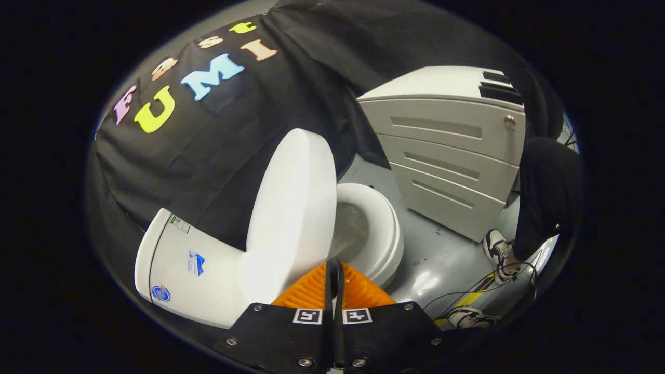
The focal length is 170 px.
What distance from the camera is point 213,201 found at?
33.90 inches

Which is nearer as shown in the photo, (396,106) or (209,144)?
(396,106)

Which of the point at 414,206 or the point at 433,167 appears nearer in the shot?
the point at 433,167

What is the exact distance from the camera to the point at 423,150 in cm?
37.6

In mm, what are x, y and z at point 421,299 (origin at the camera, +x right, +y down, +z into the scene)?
(319, 480, 434)

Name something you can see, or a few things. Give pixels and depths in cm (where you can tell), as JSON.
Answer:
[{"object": "glossy white toilet lid", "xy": [294, 199]}, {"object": "bowl", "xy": [348, 228]}, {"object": "rounded seat", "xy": [382, 228]}, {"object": "drawer cabinet", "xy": [446, 150], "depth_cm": 30.8}, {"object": "floor", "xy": [436, 254], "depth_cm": 54.0}, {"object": "tank", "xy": [182, 270]}]

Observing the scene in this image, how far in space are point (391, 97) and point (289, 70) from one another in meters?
1.05

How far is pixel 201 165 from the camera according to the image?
0.75 metres

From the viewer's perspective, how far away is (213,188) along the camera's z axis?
84.2 centimetres

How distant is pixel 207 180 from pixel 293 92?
2.913 feet

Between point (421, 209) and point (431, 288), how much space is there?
0.39m

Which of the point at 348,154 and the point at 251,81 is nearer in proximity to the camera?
the point at 251,81

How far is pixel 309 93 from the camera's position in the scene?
40.68 inches

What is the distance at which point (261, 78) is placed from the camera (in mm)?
782

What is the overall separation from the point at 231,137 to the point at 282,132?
35.0 cm

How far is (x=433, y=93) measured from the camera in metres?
0.22

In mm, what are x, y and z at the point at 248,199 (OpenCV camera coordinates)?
(-602, 79, 1018)

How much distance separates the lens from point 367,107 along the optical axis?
1.315ft
